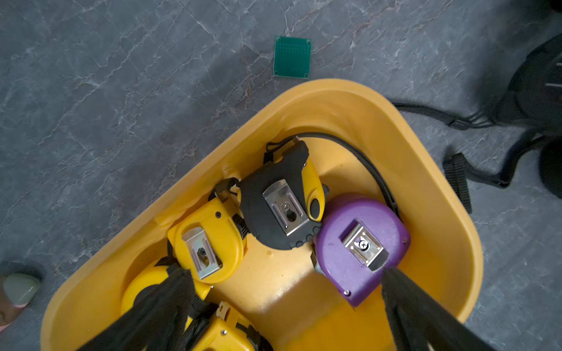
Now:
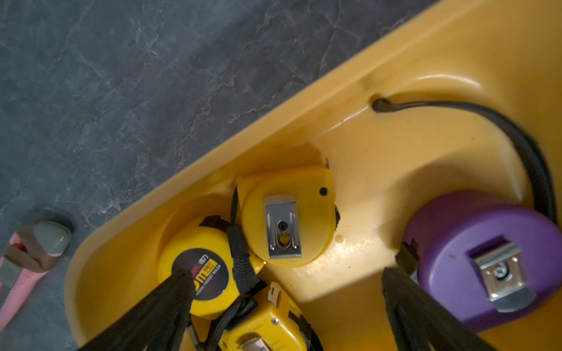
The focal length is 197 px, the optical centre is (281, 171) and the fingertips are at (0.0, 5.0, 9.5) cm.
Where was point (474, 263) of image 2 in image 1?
[343, 244]
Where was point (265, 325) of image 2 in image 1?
[216, 338]
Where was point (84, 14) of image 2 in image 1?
[76, 105]
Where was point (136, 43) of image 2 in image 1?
[118, 126]
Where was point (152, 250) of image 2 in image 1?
[115, 292]
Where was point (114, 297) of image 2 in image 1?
[82, 336]
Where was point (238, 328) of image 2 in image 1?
[194, 346]
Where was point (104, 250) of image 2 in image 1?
[73, 295]
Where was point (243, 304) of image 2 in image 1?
[196, 325]
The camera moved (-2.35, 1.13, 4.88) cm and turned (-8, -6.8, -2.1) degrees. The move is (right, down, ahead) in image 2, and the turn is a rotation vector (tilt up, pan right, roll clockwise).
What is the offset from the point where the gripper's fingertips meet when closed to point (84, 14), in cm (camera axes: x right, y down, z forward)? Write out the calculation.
Same point in image 1: (76, 105)
Lens distortion: small
Without the rotation = (76, 105) rotated by (8, 6.8, 2.1) degrees = (113, 75)
Shift in y = 75 - 14 = 61 px
Pixels from centre = 75 - 171 = -96 px
Depth = (focal length * move down - pixels from centre * move ahead) / shift = (197 * 1.13 - (-96) * 4.88) / 61 = (222.61 - (-468.48)) / 61 = 691.09 / 61 = 11.3 cm
Right of the camera: about -11.4 cm
Down from the camera: about -8.5 cm
Offset = (right, down, depth) - fingertips = (-11.4, -8.5, 11.3) - (0.0, 5.0, 9.5) = (-11.4, -13.5, 1.8) cm
If I closed now, would that point be between the fingertips? no
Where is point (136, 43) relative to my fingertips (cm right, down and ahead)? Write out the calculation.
Same point in image 1: (118, 126)
Lens distortion: small, but non-square pixels can throw off triangulation
Depth: about 12.2 cm
Right of the camera: about -9.1 cm
Down from the camera: about -7.5 cm
Offset = (right, down, depth) - fingertips = (-9.1, -7.5, 12.2) - (0.0, 5.0, 9.5) = (-9.1, -12.5, 2.7) cm
If I closed now, would that point be between the fingertips? no
